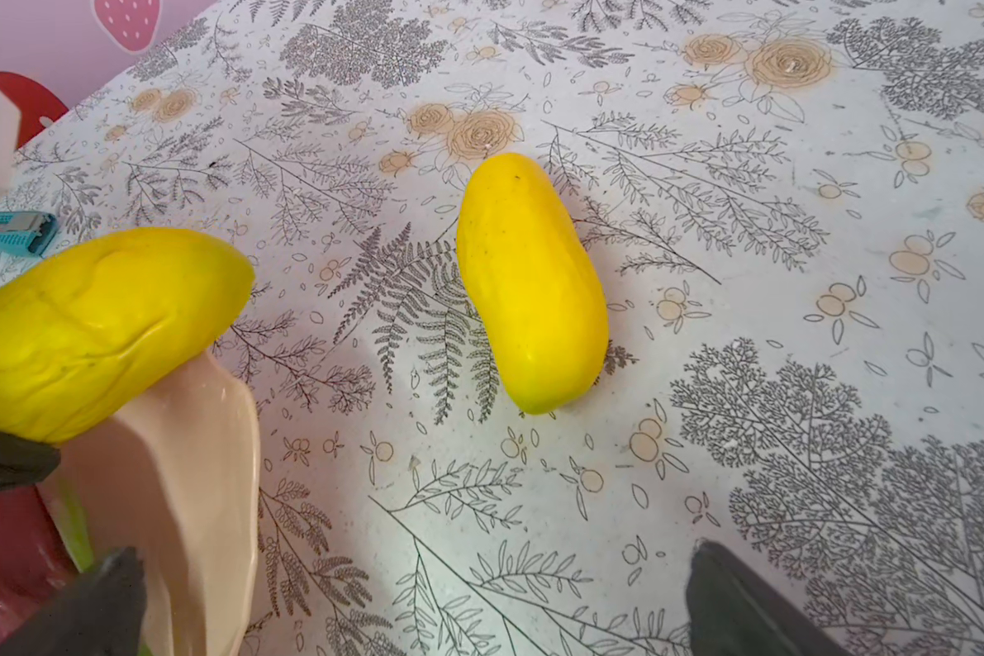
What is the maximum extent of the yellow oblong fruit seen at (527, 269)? 4.2 inches
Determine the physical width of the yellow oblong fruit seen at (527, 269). 2.0 inches
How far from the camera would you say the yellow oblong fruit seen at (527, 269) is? 8.7 inches
